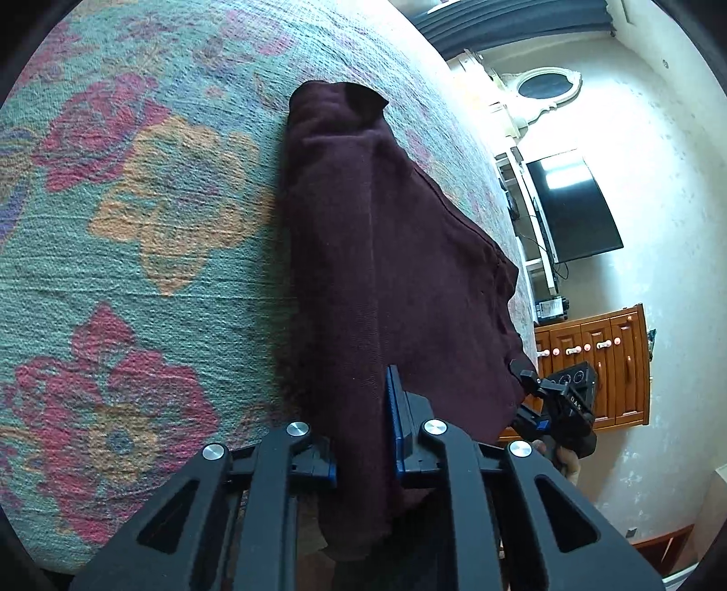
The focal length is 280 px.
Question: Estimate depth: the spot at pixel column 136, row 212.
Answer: 3 inches

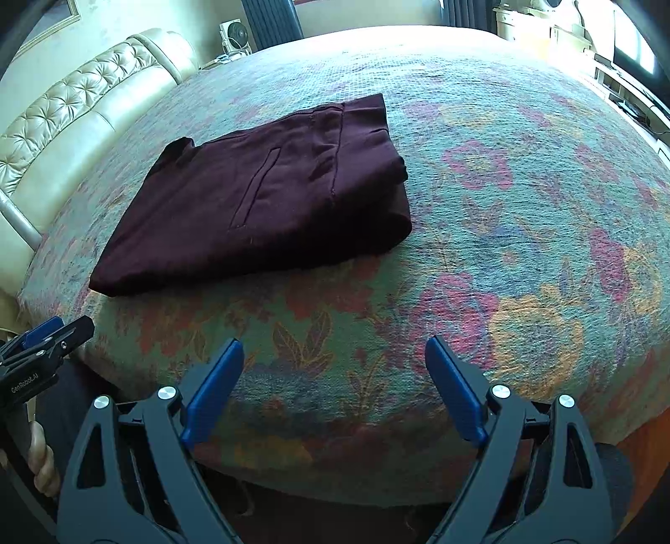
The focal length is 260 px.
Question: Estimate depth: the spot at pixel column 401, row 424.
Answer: 4 inches

